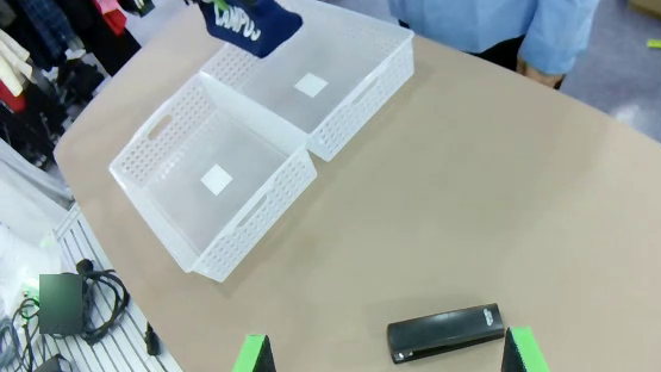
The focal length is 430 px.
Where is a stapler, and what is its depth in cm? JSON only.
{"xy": [447, 333], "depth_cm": 40.2}
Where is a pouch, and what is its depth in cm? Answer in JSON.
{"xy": [251, 22], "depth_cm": 46.8}
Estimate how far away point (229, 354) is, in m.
0.486
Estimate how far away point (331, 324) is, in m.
0.475
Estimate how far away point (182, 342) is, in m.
0.507
